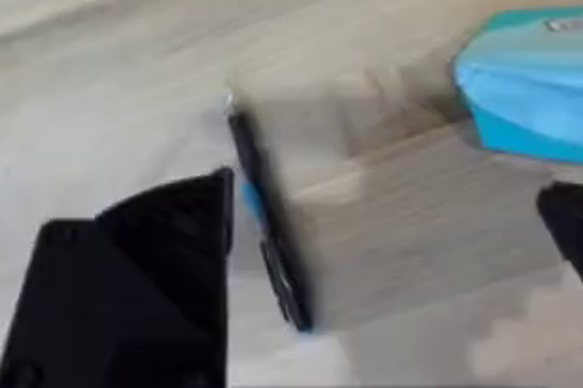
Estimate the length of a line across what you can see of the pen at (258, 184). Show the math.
Physical span: about 14.2 cm
Edges: (231, 95), (304, 330)
Span in pixels = sqrt((304 - 231)^2 + (330 - 95)^2) = 246 px
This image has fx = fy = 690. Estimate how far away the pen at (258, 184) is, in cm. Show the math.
Depth = focal length * physical span / span in pixels = 690 * 14.2 / 246 = 39.8 cm
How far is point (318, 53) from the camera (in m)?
0.404
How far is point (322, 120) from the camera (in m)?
0.401
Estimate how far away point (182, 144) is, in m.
0.415
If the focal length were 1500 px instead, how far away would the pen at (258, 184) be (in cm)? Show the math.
Depth = focal length * physical span / span in pixels = 1500 * 14.2 / 246 = 86.6 cm
